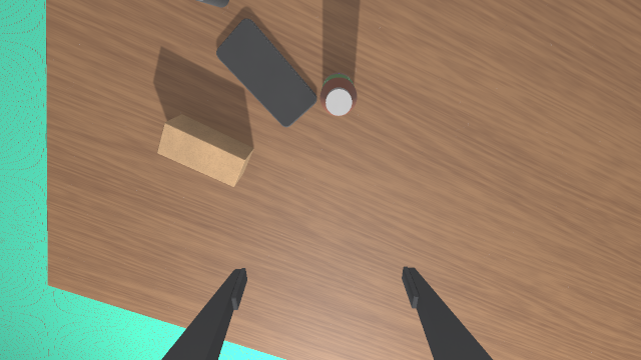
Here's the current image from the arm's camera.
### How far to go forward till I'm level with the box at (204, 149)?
around 278 mm

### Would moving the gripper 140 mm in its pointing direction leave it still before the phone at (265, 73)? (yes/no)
yes

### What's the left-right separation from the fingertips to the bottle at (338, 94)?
17 mm to the right

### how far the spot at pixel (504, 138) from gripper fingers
around 419 mm

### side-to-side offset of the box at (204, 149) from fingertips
171 mm to the left

